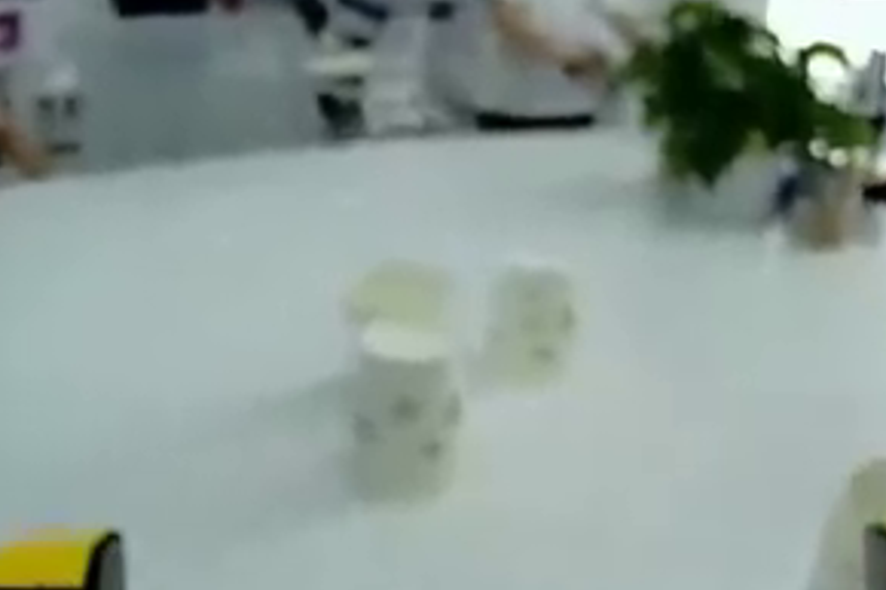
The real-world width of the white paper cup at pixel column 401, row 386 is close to 5.7 cm.
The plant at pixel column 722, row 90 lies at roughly 76.1 cm from the camera.
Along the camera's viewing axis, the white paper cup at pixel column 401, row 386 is 31.4 cm out.
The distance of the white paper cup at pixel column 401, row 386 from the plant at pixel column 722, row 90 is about 62.9 cm.
